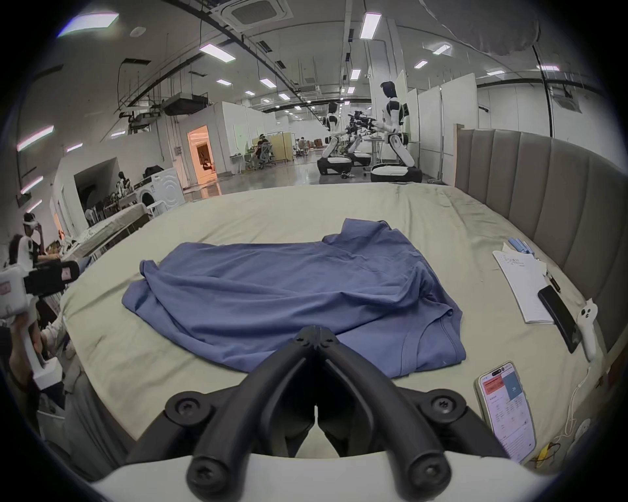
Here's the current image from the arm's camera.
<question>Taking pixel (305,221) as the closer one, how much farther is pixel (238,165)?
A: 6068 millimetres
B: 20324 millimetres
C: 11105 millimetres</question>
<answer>A</answer>
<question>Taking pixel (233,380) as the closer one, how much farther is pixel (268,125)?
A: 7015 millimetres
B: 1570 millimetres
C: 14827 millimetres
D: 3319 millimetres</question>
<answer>A</answer>
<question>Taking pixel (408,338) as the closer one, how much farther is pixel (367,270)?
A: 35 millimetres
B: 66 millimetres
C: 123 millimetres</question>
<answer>C</answer>
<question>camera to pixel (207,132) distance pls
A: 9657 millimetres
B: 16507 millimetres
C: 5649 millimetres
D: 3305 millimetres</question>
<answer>C</answer>
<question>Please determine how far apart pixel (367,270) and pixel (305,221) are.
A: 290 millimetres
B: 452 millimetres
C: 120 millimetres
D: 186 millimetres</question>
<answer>A</answer>
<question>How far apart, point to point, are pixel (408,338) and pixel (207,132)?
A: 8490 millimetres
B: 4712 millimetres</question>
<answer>A</answer>
